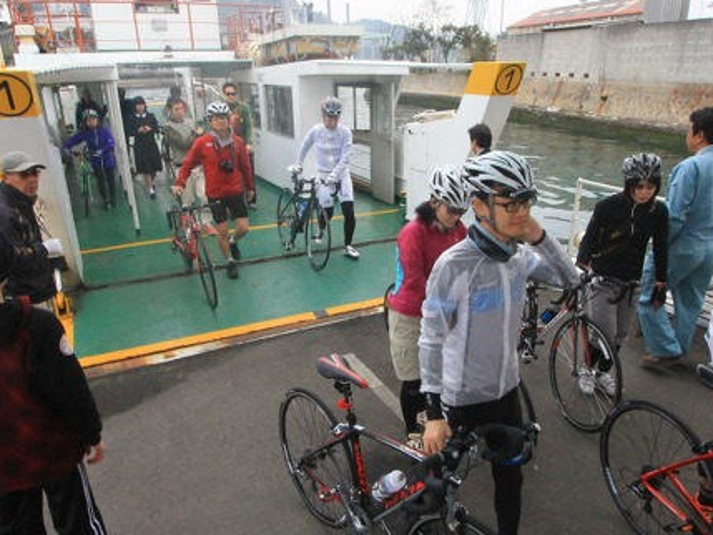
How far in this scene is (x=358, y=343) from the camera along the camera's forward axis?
5.01m

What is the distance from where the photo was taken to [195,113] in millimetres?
15671

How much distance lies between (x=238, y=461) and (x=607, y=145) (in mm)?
23229

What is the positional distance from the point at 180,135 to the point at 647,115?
77.6 feet

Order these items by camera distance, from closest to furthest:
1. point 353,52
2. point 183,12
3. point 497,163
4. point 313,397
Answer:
point 497,163
point 313,397
point 183,12
point 353,52

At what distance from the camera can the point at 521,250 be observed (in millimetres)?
2409

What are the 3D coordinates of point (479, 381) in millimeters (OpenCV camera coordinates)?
(529, 485, 2358)

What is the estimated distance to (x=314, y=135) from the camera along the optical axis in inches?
260

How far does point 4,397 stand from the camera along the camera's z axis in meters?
2.14

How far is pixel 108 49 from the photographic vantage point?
1172 cm

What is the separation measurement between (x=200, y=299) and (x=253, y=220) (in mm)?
3213

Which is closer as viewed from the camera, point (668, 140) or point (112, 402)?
point (112, 402)

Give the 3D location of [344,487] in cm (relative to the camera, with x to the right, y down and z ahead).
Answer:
(-6, 114, 289)

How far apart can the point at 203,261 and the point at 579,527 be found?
436cm

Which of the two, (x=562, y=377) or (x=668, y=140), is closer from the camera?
(x=562, y=377)

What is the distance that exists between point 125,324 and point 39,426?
345 centimetres

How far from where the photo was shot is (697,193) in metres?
3.93

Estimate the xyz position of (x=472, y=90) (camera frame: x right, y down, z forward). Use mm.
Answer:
(1481, -2243, 6951)

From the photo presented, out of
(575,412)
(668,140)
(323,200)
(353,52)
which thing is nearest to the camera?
(575,412)

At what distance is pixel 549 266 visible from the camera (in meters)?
2.45

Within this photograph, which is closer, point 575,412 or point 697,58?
point 575,412

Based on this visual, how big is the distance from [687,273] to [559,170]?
15.1m

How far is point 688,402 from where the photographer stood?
4017 millimetres
